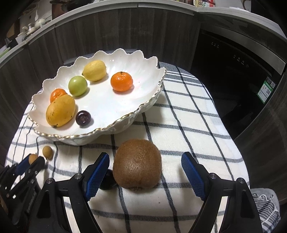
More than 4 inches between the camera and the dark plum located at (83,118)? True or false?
True.
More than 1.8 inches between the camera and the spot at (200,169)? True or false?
True.
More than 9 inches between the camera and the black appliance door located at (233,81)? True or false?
True.
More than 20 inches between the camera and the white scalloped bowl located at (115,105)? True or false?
False.
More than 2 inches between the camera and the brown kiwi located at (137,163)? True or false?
True.
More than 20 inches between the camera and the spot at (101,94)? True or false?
False.
